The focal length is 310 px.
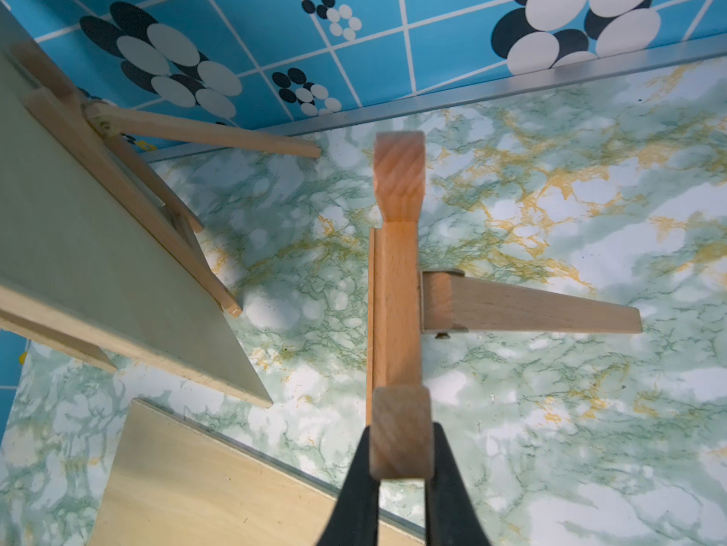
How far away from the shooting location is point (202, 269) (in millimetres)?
354

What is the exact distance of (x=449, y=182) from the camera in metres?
0.345

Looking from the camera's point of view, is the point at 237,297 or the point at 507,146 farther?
the point at 237,297

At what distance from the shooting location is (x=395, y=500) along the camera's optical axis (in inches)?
11.83

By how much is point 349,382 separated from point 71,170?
0.922 feet

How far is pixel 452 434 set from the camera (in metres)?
0.293

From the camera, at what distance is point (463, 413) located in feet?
0.957

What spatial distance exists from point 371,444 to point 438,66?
15.60 inches

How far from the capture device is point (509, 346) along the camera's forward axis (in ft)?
0.939

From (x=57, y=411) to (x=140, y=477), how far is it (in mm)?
216

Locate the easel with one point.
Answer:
[400,306]

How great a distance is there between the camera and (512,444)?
270mm

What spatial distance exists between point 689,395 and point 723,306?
74 mm

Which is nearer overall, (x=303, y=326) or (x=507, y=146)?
(x=507, y=146)

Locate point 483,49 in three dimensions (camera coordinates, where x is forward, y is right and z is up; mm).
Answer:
(325, 133, 230)

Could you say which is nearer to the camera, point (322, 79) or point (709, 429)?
point (709, 429)

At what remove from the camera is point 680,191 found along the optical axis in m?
0.253

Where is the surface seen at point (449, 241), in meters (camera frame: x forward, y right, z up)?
(0.330, 0.096, 0.032)
